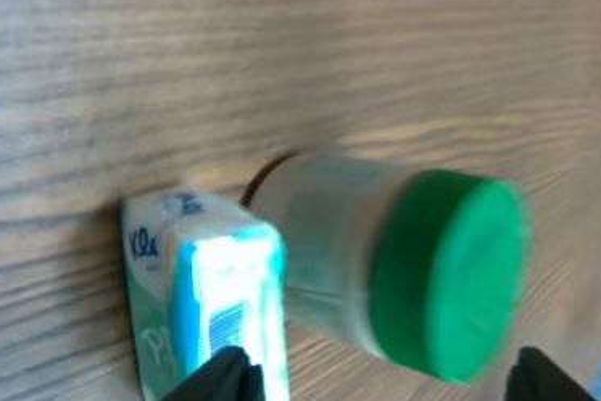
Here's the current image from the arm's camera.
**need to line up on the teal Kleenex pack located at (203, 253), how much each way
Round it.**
Left by 4 centimetres / up by 0 centimetres.

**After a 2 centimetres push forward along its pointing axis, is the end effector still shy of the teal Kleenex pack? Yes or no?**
Yes.

